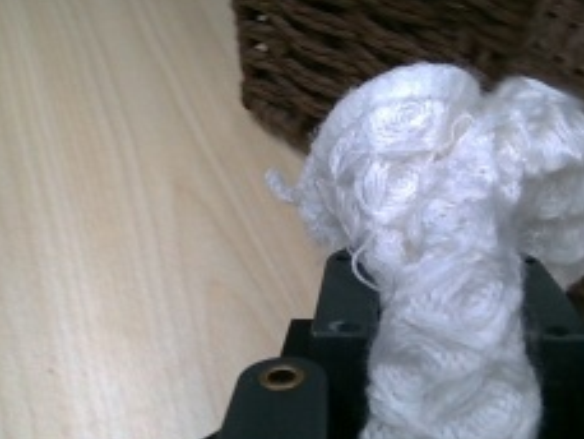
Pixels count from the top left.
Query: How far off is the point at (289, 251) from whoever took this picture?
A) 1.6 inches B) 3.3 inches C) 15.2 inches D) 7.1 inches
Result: D) 7.1 inches
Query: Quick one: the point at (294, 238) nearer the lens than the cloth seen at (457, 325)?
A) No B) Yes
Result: A) No
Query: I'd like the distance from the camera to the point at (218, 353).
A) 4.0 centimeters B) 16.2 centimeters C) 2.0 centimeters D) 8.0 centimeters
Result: B) 16.2 centimeters
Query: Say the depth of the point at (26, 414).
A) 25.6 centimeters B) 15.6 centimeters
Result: B) 15.6 centimeters
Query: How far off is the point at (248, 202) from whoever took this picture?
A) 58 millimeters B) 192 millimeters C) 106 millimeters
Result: B) 192 millimeters
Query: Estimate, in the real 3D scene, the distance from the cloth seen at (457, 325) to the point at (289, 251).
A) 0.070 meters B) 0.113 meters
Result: B) 0.113 meters
